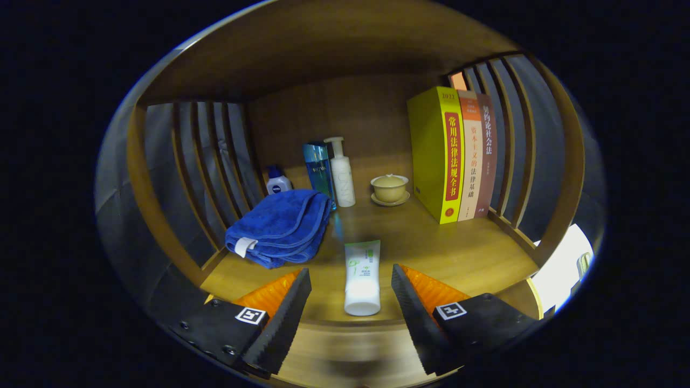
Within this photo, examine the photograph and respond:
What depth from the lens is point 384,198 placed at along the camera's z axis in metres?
0.38

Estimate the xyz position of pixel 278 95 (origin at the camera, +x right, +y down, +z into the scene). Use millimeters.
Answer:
(-186, -314, 350)

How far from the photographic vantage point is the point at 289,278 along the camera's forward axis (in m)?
0.12

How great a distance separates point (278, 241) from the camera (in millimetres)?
239

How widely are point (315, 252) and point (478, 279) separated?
0.790 ft

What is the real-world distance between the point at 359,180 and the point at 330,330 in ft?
1.24

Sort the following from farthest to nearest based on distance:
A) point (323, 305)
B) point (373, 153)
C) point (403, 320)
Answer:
point (373, 153), point (323, 305), point (403, 320)

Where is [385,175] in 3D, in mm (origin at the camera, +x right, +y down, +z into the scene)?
(80, -66, 392)

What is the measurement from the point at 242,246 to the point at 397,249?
0.793 ft

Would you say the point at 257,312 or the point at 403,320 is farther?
the point at 403,320

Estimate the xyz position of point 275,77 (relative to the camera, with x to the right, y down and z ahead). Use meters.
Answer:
(-0.162, -0.309, 0.262)

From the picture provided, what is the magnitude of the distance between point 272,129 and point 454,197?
1.484 feet

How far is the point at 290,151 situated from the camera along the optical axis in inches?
16.46

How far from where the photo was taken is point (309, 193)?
1.010 ft

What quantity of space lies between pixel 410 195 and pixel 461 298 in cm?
37.9

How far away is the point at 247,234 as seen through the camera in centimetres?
25.2

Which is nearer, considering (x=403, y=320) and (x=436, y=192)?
(x=403, y=320)

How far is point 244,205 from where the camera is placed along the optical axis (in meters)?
0.36

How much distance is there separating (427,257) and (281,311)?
0.21 metres

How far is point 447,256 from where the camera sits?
0.22m

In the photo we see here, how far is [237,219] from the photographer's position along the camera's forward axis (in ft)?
1.09

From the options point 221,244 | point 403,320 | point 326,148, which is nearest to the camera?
point 403,320

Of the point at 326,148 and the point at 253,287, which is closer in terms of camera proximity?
the point at 253,287
